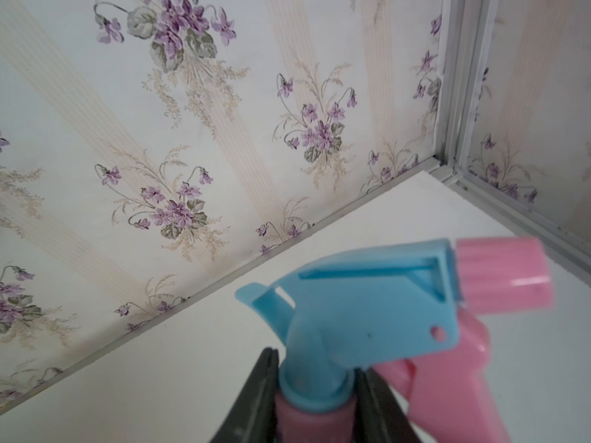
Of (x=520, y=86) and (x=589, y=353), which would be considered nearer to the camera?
(x=589, y=353)

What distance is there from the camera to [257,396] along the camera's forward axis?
73 mm

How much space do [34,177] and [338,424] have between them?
35.5 centimetres

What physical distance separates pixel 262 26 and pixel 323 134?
140 millimetres

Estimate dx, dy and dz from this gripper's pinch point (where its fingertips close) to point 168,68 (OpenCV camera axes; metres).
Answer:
(-0.133, -0.194, 0.162)

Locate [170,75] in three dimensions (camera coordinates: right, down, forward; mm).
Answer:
(-126, -138, 261)

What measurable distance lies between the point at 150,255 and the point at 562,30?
550mm

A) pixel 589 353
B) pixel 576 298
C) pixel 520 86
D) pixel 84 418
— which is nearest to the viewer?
pixel 589 353

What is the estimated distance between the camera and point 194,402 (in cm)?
29.3

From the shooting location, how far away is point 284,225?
16.42 inches

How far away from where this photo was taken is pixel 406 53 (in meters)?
0.328

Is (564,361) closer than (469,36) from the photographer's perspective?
Yes

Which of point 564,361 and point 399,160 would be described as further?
point 399,160

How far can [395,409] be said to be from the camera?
0.213 ft

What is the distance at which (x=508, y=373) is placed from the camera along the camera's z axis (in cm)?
21.4

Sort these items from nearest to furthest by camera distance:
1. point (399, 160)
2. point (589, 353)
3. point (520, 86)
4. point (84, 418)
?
1. point (589, 353)
2. point (520, 86)
3. point (84, 418)
4. point (399, 160)

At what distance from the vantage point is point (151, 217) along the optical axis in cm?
33.6

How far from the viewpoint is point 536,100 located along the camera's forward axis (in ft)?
0.954

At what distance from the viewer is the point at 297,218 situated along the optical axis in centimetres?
41.8

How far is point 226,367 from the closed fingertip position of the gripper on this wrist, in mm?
256

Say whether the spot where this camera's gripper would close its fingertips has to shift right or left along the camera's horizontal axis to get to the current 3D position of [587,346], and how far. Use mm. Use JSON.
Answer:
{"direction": "right", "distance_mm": 256}

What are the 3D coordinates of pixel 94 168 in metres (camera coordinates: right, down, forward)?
(-0.217, -0.054, 0.284)

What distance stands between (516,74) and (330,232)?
12.17 inches

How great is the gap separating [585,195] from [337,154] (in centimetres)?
31.8

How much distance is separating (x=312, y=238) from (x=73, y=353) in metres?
0.395

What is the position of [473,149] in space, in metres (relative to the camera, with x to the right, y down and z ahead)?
(0.303, -0.114, 0.402)

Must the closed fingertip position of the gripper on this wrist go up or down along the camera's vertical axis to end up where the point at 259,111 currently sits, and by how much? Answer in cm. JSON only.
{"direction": "up", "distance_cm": 17.7}
